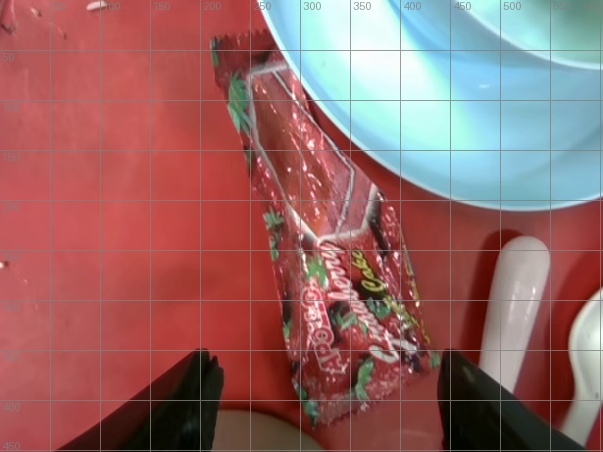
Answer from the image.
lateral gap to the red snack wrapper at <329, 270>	right: 0.1cm
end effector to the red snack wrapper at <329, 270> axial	5.1cm
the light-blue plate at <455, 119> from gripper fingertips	9.9cm
